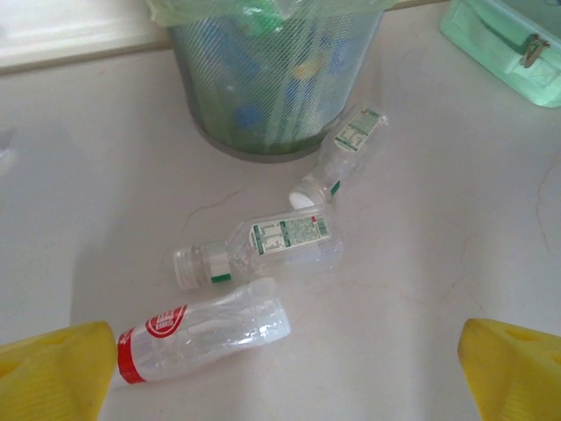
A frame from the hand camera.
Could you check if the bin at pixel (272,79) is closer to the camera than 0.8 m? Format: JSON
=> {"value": true}
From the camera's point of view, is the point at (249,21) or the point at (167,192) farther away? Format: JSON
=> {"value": "point at (167,192)"}
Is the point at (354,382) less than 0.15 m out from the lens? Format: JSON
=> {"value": false}
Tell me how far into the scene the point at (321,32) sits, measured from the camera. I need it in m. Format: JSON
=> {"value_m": 0.295}
